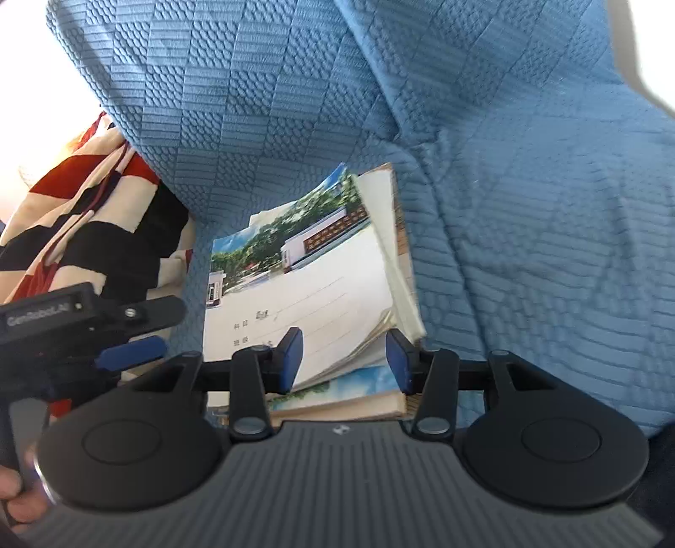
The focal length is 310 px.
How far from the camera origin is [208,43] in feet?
0.921

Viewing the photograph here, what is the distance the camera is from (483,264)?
0.232 metres

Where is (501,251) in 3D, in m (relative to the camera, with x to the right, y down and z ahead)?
(0.128, -0.011, 0.229)

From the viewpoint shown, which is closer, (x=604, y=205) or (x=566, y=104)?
(x=604, y=205)

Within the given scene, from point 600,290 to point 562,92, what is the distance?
0.296 meters

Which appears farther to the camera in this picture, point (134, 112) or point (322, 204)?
point (134, 112)

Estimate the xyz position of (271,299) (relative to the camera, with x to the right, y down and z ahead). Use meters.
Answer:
(-0.059, 0.029, 0.250)

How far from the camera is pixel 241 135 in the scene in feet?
1.262

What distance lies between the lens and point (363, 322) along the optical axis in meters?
0.195

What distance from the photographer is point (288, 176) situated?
42.9 cm

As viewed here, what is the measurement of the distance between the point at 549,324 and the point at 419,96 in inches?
10.72

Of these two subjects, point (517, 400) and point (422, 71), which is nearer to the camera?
point (517, 400)

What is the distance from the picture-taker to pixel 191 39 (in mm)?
274

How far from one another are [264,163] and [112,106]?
0.257 meters

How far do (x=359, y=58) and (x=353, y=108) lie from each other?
69 millimetres

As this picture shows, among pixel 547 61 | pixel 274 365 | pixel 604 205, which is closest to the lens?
pixel 274 365

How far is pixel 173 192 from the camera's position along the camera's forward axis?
1.434 feet

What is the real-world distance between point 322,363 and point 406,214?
0.557ft

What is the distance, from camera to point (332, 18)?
26.2 cm

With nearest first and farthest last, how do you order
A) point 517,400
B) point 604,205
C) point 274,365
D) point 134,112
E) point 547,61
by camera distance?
1. point 517,400
2. point 274,365
3. point 604,205
4. point 547,61
5. point 134,112

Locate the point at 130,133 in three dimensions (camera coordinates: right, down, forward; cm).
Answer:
(-31.2, -19.3, 35.3)

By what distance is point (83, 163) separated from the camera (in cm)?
41.7

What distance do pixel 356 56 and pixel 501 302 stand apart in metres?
0.296
